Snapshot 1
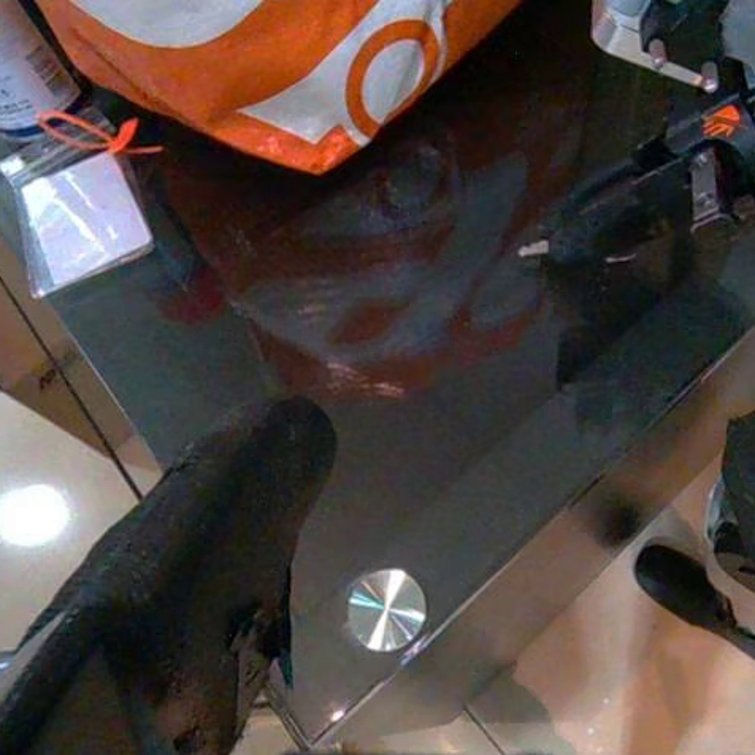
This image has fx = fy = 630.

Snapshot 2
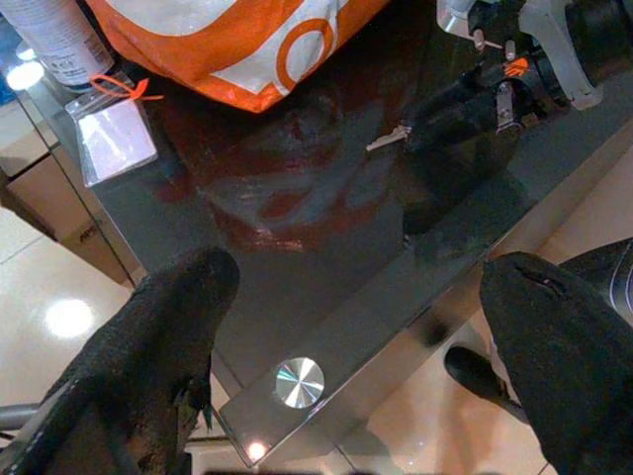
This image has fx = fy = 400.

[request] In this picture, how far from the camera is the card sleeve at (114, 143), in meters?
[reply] 0.314 m
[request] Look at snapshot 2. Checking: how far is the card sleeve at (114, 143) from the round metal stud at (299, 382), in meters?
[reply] 0.240 m
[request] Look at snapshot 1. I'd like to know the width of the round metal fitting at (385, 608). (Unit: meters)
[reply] 0.027 m
